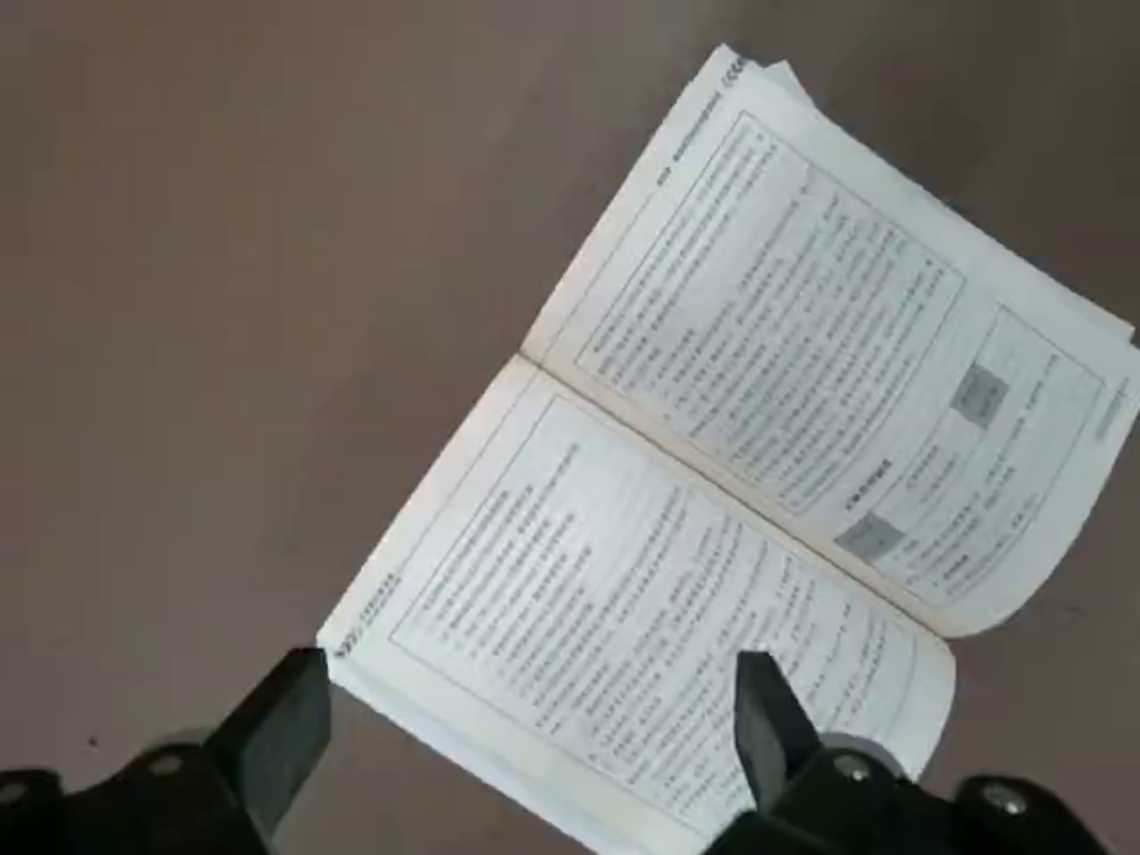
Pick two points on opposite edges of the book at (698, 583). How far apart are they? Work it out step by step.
Real span ≈ 32.2 cm
Endpoints: (541, 817), (950, 210)
Span in the image = √((950 - 541)² + (817 - 210)²) = 732 px
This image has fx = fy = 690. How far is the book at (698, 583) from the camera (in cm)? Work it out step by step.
Distance from the camera = focal length · real span / span in the image = 690 · 32.2 / 732 = 30.4 cm
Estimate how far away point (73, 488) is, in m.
0.290
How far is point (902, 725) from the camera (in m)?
0.293
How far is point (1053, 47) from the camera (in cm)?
32.8
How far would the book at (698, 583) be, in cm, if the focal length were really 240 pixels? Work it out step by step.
Distance from the camera = focal length · real span / span in the image = 240 · 32.2 / 732 = 10.6 cm
